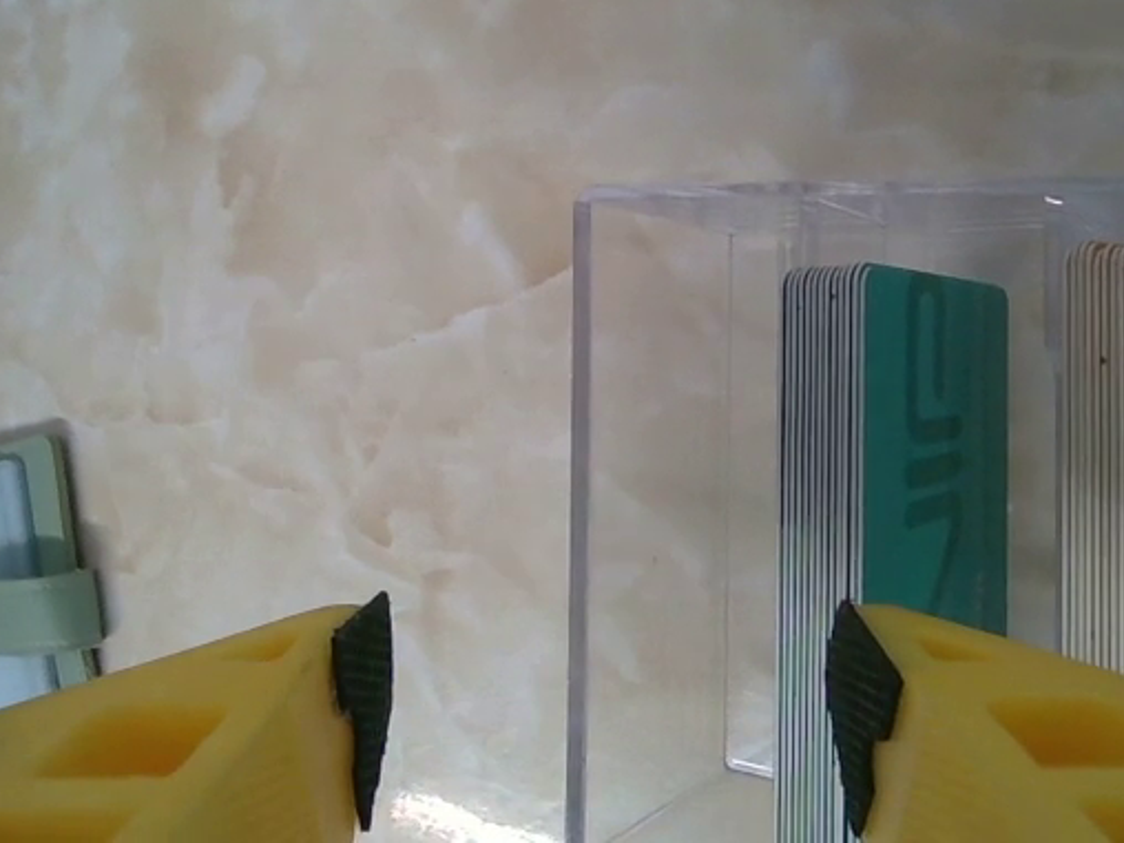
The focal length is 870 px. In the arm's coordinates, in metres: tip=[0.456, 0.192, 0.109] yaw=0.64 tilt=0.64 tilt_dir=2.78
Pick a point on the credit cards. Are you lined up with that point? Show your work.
Credit cards: at (901, 448)
Where the gripper would land, going straight down: (775, 522)
Error right in the image: about 0.028 m
Error up in the image: about 0.019 m
Image right, in the arm's axes = (cos(yaw), sin(yaw)) = (cos(0.64), sin(0.64)) = (0.802, 0.597)
Image up, in the arm's axes = (-sin(yaw), cos(yaw)) = (-0.597, 0.802)
Move = error right * image right + error up * image up = 0.028 * (0.802, 0.597) + 0.019 * (-0.597, 0.802) = (0.011, 0.032) m
New position = tip + move = (0.456, 0.192) + (0.011, 0.032) = (0.467, 0.224) m
Length of the move = sqrt(0.011^2 + 0.032^2) = 0.034 m
Lined up (within 0.02 m)? 0.034 >= 0.02, so no
